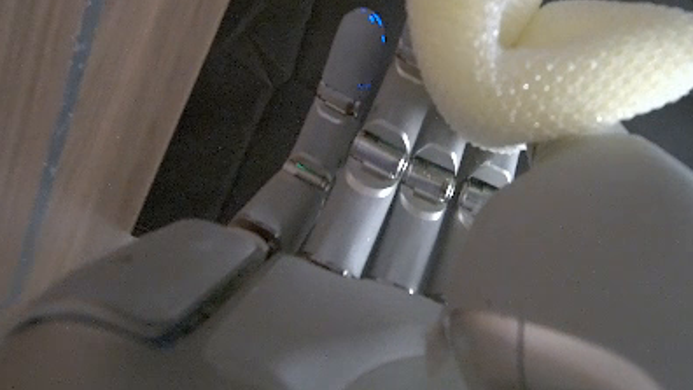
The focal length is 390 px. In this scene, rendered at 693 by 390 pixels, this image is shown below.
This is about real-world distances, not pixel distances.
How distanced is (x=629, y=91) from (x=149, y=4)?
38.2 centimetres

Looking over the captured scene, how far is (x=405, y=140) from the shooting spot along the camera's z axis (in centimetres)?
10.4

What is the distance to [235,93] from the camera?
1.912ft

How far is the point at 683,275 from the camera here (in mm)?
44

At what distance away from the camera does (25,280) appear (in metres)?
0.446

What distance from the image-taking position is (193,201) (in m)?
0.697

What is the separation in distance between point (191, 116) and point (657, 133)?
0.686 m

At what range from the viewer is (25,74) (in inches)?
10.87

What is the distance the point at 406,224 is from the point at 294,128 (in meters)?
0.511

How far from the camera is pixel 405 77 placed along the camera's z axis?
107 millimetres

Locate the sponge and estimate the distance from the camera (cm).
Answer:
(534, 27), 6.8 cm

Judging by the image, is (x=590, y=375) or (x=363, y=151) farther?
(x=363, y=151)

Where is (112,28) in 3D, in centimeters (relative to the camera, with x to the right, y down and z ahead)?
(-17.0, -11.6, 33.0)

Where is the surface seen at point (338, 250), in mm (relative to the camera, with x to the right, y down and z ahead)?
(-1, 13, 100)

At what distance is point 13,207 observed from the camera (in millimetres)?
350

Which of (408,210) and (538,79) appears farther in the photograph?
(408,210)

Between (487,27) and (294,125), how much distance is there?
542 millimetres

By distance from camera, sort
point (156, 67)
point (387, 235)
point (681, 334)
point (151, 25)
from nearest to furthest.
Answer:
point (681, 334)
point (387, 235)
point (151, 25)
point (156, 67)
